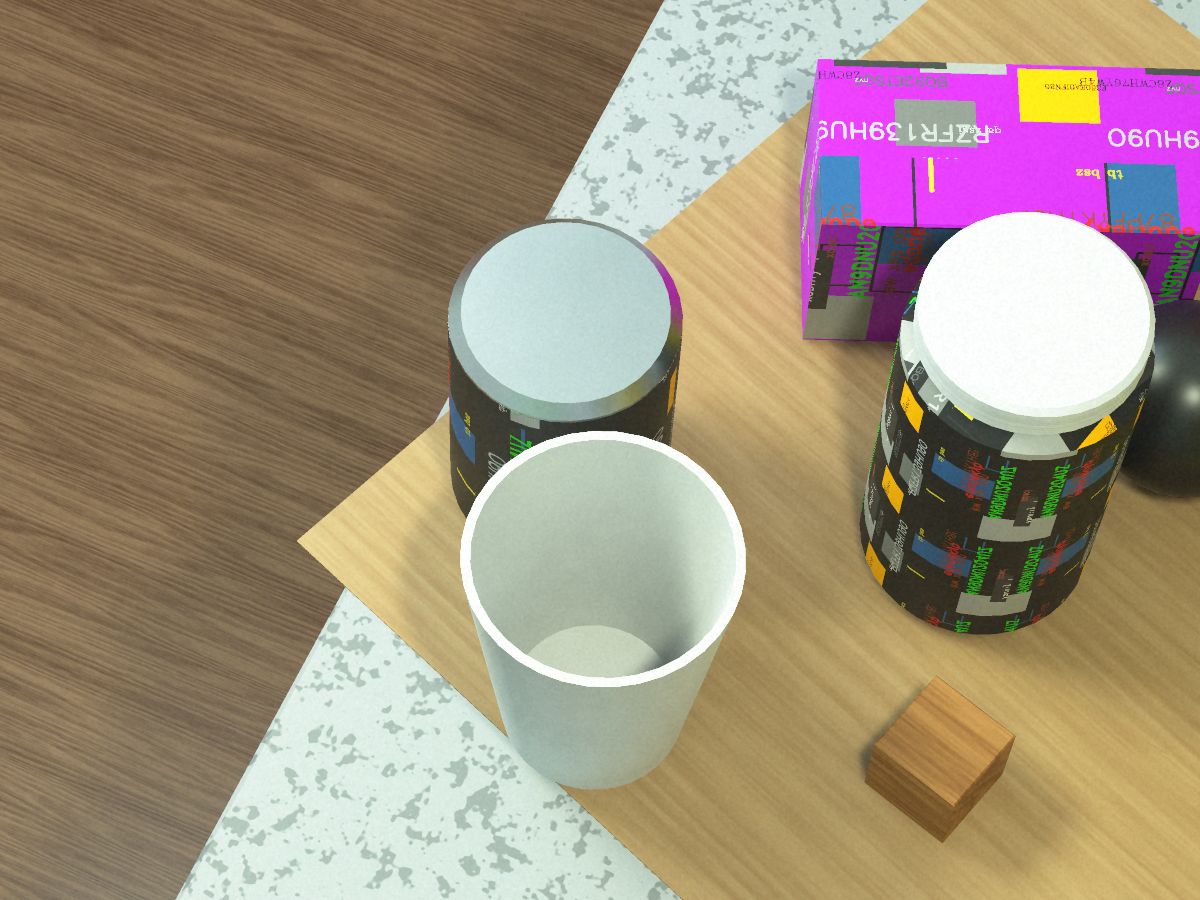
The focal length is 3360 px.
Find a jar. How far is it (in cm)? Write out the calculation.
Position in the image: (1006, 421)
Edges: (887, 389), (1123, 457)
Size in the image = √((1123 − 887)² + (457 − 389)²) = 246 px
Actual size ≈ 7.5 cm
Depth = focal length × actual size / size in the image = 3360 × 7.5 / 246 = 102.4 cm
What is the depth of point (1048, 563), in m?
1.081
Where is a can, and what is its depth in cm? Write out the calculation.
Position in the image: (557, 345)
Edges: (449, 369), (678, 365)
Size in the image = √((678 − 449)² + (369 − 365)²) = 229 px
Actual size ≈ 7.2 cm
Depth = focal length × actual size / size in the image = 3360 × 7.2 / 229 = 105.6 cm
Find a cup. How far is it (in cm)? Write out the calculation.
Position in the image: (600, 599)
Edges: (461, 546), (712, 659)
Size in the image = √((712 − 461)² + (659 − 546)²) = 275 px
Actual size ≈ 8.3 cm
Depth = focal length × actual size / size in the image = 3360 × 8.3 / 275 = 101.4 cm
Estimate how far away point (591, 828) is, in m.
1.091
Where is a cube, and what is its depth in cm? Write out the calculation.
Position in the image: (939, 758)
Edges: (899, 808), (978, 707)
Size in the image = √((978 − 899)² + (808 − 707)²) = 128 px
Actual size ≈ 4.3 cm
Depth = focal length × actual size / size in the image = 3360 × 4.3 / 128 = 112.9 cm
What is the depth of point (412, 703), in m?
1.110
